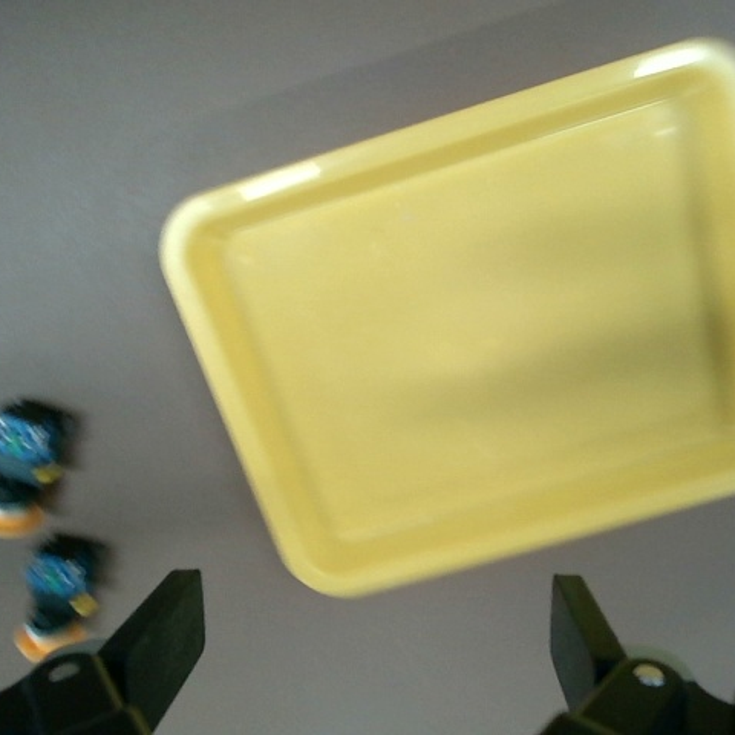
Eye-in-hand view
Measure how far the yellow tray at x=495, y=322 is from the gripper's fingertips. In cm, please. 23.5 cm
